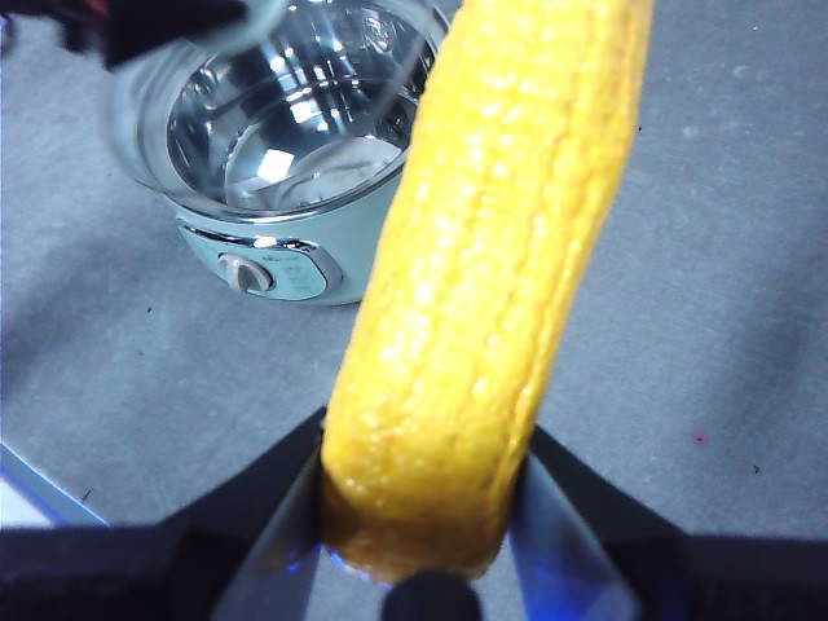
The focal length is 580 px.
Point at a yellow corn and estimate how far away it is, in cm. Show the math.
Location: (498, 259)
Edge pixels: (378, 249), (571, 307)
Size in pixels = √((571 - 378)² + (307 - 249)²) = 202 px
Real size ≈ 3.5 cm
Distance = focal length · real size / size in pixels = 580 · 3.5 / 202 = 10.0 cm
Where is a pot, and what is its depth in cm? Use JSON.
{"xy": [351, 265], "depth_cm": 41.4}
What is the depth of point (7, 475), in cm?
47.3
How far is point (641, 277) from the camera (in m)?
0.454
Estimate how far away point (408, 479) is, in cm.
9.5
